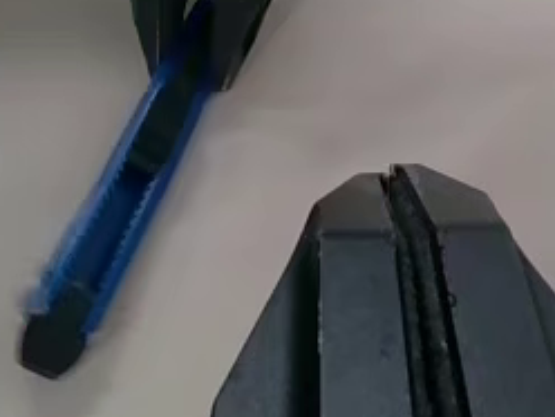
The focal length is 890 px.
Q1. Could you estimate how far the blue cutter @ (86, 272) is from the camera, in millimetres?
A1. Roughly 188 millimetres

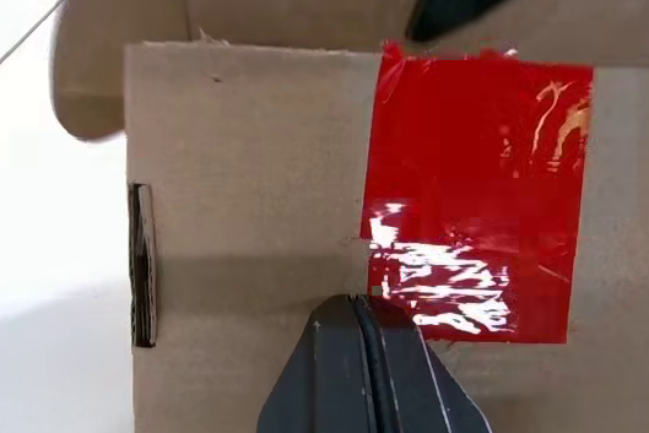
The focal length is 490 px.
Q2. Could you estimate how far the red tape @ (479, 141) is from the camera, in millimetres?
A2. Roughly 97 millimetres

